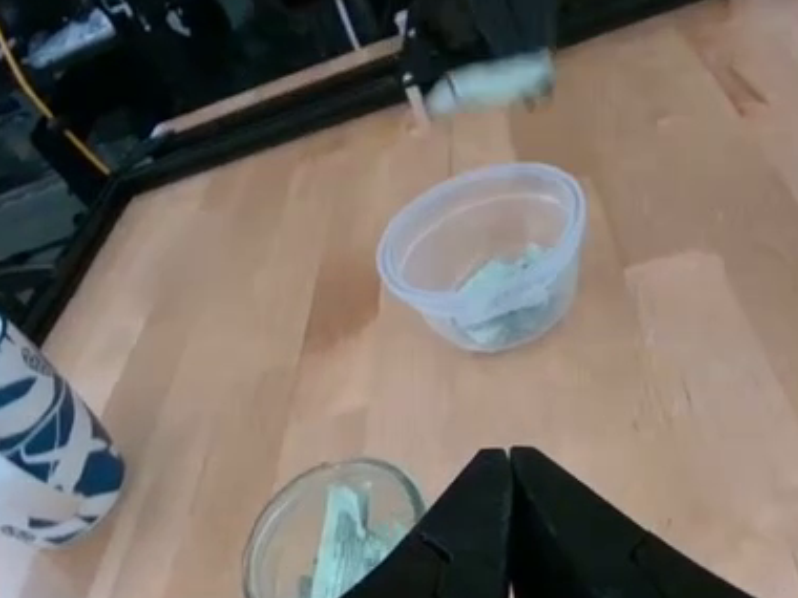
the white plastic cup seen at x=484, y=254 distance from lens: 37 centimeters
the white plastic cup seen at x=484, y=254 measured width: 10 centimeters
